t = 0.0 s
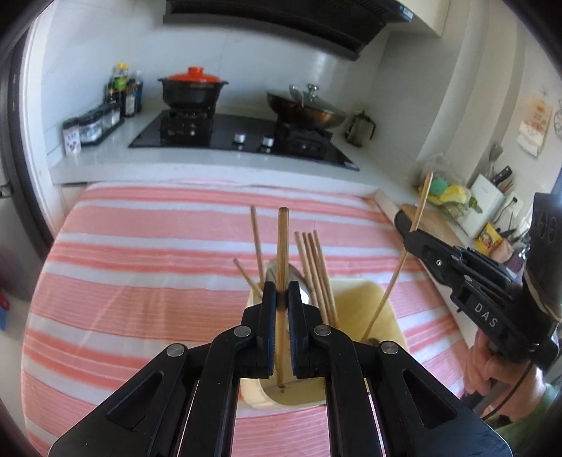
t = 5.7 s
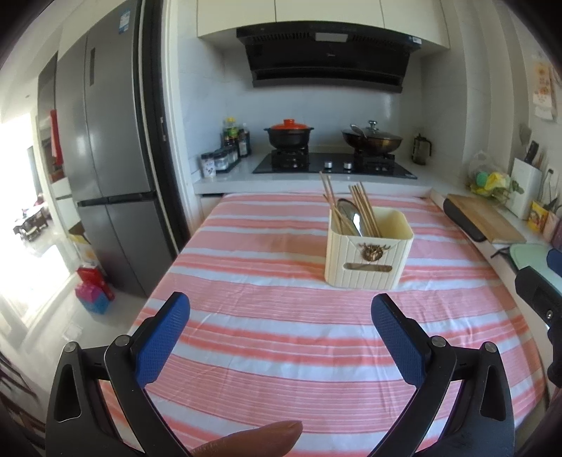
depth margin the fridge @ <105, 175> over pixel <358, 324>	496 millimetres.
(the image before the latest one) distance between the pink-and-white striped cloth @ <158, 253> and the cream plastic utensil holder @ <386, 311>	353 millimetres.
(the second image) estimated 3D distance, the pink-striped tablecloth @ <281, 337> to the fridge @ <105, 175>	1140 millimetres.
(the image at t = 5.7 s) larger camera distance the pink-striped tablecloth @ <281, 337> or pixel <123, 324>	Pixel <123, 324>.
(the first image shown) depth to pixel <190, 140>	559 millimetres.
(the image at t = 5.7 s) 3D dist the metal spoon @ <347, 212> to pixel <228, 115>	1136 millimetres.
